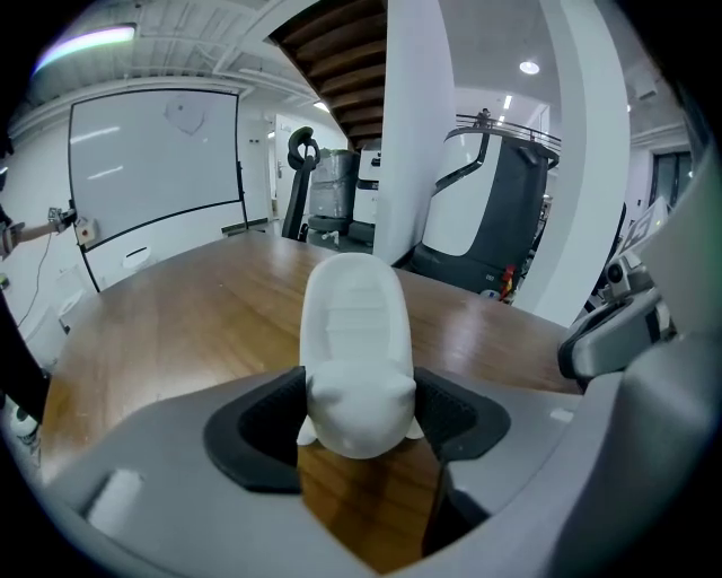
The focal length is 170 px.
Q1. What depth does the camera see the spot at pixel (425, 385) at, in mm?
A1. Roughly 74 mm

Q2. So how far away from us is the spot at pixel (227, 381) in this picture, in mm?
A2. Roughly 115 mm

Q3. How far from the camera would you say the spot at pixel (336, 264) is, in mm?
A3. Roughly 123 mm

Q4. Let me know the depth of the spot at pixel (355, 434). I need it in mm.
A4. Roughly 66 mm

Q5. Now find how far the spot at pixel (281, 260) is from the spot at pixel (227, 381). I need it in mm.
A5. Roughly 260 mm

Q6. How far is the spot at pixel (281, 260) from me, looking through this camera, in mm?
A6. Roughly 331 mm

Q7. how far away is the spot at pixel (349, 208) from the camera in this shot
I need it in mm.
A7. Roughly 2036 mm

